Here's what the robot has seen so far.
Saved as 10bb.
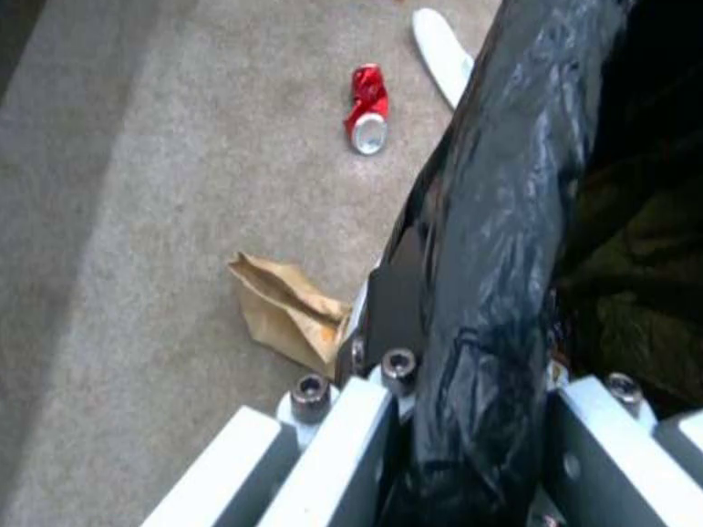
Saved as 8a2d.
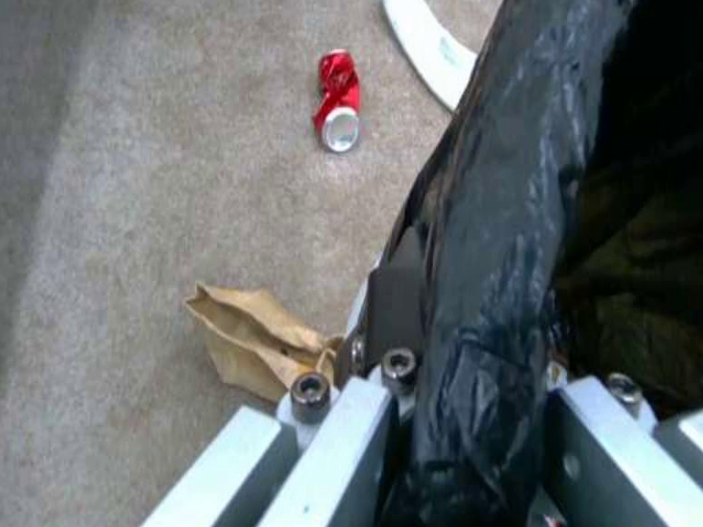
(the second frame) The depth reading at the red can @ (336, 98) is 24.3 inches.
